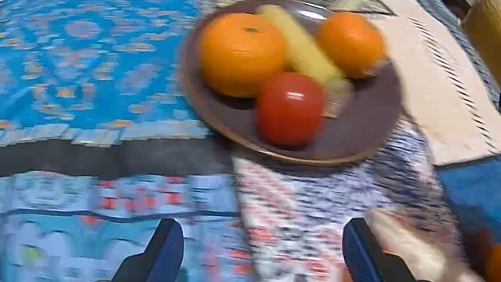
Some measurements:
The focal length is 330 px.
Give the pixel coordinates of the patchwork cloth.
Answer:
(77, 54)
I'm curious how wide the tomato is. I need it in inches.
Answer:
roughly 1.7 inches
